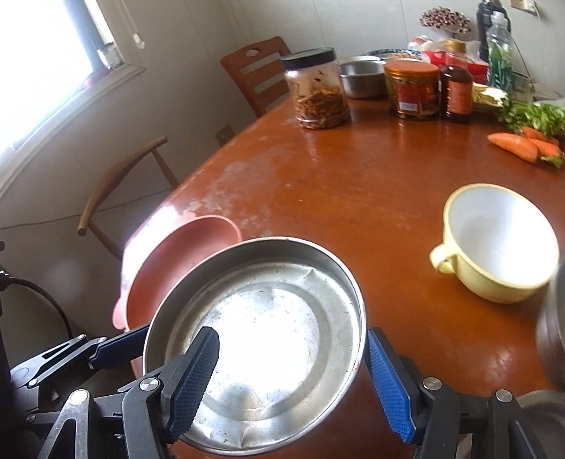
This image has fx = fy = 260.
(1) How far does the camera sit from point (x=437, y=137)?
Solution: Roughly 33.5 centimetres from the viewpoint.
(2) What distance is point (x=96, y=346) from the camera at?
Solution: Close to 12.9 centimetres.
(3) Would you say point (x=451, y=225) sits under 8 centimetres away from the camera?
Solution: no
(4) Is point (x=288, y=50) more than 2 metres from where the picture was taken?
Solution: no
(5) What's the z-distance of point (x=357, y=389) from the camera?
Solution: The depth is 15.4 centimetres.
